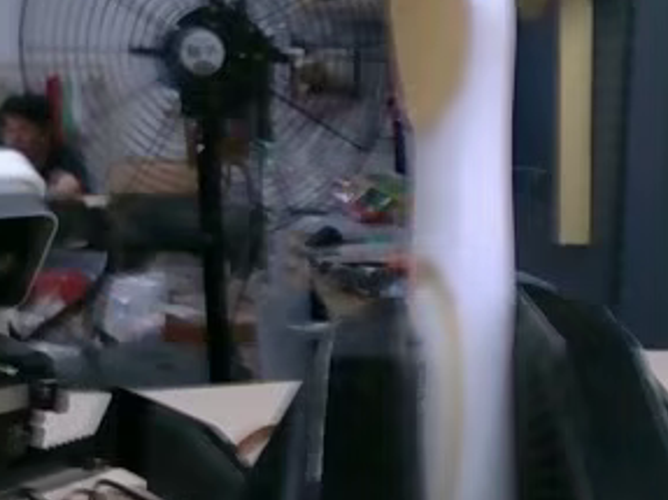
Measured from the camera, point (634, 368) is 7.1 cm away.
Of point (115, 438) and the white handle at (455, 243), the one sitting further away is point (115, 438).
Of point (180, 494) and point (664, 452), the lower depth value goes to point (664, 452).
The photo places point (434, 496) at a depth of 7.5 cm.
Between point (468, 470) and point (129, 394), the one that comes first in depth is point (468, 470).
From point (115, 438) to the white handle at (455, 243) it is 25.6 cm.
